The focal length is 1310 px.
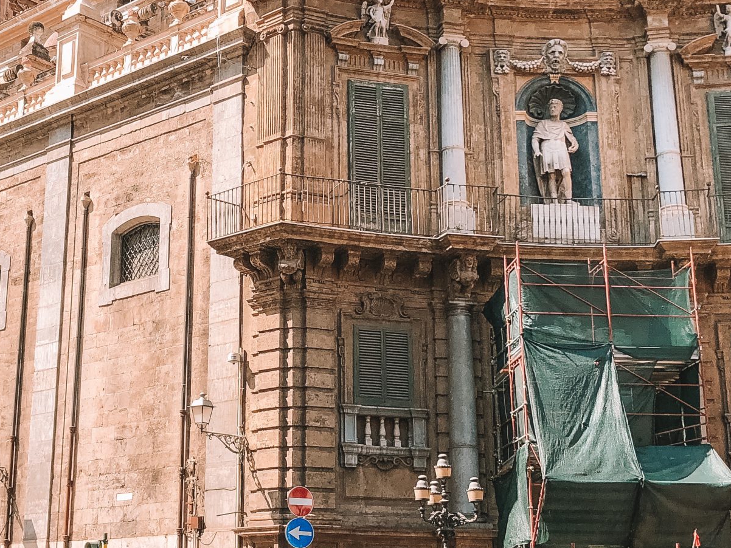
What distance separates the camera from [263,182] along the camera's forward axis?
23.0 meters

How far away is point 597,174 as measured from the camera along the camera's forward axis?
79.6ft

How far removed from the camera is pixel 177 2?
89.8 ft

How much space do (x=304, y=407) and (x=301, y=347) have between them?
1025mm

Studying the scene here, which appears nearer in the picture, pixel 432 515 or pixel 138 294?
pixel 432 515

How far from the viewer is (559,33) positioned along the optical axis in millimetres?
24983

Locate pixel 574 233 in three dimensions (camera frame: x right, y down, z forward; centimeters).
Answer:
(372, -73, 2371)

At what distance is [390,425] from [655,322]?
15.8 feet

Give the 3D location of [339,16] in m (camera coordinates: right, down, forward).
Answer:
(-0.49, -4.75, 24.09)

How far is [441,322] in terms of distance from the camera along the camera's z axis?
2298cm

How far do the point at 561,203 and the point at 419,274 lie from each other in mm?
2987

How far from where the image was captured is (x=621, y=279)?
912 inches

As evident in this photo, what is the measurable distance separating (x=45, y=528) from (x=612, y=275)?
39.0 ft

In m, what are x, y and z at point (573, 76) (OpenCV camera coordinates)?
(3.90, -3.71, 24.86)

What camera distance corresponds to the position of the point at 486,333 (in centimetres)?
2303

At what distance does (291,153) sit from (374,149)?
5.50 feet

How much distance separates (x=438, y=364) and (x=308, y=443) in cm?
280

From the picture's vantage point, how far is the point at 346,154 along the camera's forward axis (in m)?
23.4

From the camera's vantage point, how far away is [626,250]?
76.4ft

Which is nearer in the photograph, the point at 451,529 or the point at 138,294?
the point at 451,529
